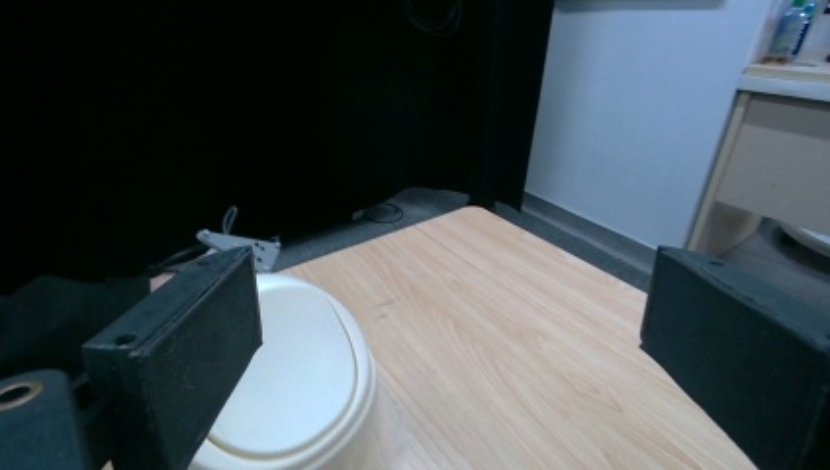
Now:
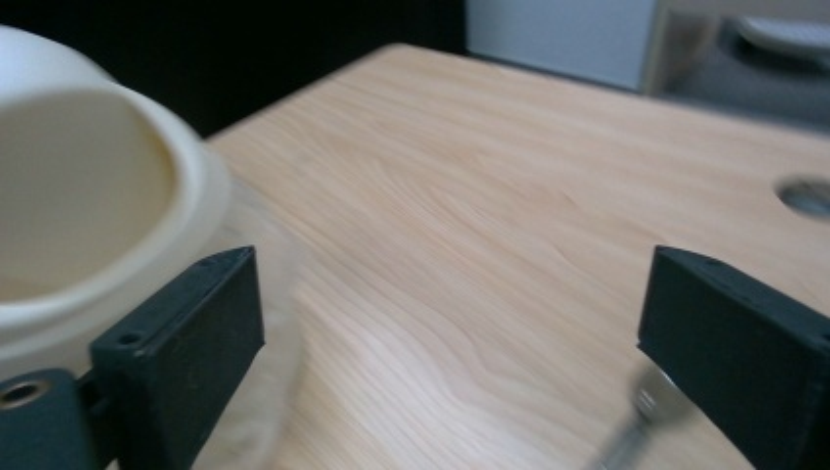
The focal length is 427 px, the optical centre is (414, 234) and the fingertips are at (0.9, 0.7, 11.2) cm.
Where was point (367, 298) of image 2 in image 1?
[436, 462]
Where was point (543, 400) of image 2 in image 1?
out of view
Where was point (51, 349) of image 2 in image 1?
out of view
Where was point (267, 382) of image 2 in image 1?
out of view
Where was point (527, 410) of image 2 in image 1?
out of view
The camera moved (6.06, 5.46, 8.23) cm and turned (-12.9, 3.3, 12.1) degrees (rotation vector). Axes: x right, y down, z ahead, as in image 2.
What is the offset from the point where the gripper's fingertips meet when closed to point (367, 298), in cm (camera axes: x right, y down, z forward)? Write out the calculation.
In image 1: (436, 462)
Lens distortion: small
With the camera's turn undone = (436, 462) rotated by (12.9, -3.3, -12.1) degrees = (444, 344)
Parallax in x = 444 - 367 = 77 px
Pixels from centre = 444 - 414 = 30 px
Depth = (focal length × move right - pixels from centre × move ahead) / parallax = (427 × 6.06 - 30 × 8.23) / 77 = (2587.62 - 246.9) / 77 = 2340.72 / 77 = 30.4 cm
Right of the camera = (x - centre x) × depth / focal length = (367 - 414) × 30.4 / 427 = -3.3 cm
Down from the camera = (y - centre y) × depth / focal length = (298 - 234) × 30.4 / 427 = 4.6 cm
Offset = (right, down, depth) - fingertips = (-3.3, 4.6, 30.4) - (0.9, 0.7, 11.2) = (-4.2, 3.9, 19.2) cm
Would the fingertips close on that exact spot? no
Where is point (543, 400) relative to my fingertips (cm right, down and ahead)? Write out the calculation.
In image 1: out of view, so can't triangulate
Depth ≈ 23.5 cm
Right of the camera = (x - centre x) × depth / focal length = (543 - 414) × 23.5 / 427 = 7.1 cm
Down from the camera = (y - centre y) × depth / focal length = (400 - 234) × 23.5 / 427 = 9.1 cm
Offset = (right, down, depth) - fingertips = (7.1, 9.1, 23.5) - (0.9, 0.7, 11.2) = (6.2, 8.4, 12.3) cm
Would the fingertips close on that exact spot? no
